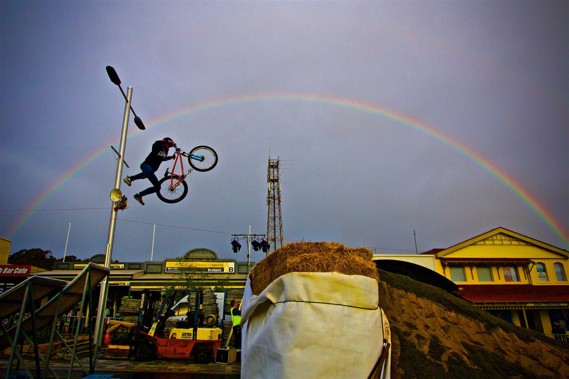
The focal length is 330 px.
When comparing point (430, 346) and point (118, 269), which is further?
point (118, 269)

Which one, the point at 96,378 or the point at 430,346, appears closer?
the point at 96,378

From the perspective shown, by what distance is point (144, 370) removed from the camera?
10.8 metres

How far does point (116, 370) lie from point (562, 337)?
2468cm

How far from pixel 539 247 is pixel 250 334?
33.3 meters

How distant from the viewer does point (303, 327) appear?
4.51 metres

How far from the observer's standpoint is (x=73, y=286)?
641cm

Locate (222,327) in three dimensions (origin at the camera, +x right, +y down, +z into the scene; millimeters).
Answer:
(-2836, 6339, 14883)

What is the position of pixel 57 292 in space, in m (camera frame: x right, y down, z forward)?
(-4.59, 2.08, 6.58)

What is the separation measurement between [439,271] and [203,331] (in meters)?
21.8

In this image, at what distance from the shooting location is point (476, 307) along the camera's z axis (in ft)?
36.2

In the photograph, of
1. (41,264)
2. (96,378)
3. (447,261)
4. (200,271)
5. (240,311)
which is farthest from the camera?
(41,264)

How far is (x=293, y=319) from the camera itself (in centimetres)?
459

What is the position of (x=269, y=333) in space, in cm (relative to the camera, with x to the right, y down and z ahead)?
(-21, 212, 478)

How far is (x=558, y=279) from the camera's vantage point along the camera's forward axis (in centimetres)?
2856

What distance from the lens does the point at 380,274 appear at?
36.3 feet

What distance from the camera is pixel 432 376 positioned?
23.1 ft

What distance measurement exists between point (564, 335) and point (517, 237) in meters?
11.7

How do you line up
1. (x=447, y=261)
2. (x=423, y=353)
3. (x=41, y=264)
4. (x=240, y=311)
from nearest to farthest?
(x=423, y=353) → (x=240, y=311) → (x=447, y=261) → (x=41, y=264)

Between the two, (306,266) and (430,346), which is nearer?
(306,266)

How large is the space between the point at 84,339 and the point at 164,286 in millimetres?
16646

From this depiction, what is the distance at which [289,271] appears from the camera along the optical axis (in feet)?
17.3

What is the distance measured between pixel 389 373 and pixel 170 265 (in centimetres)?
3494
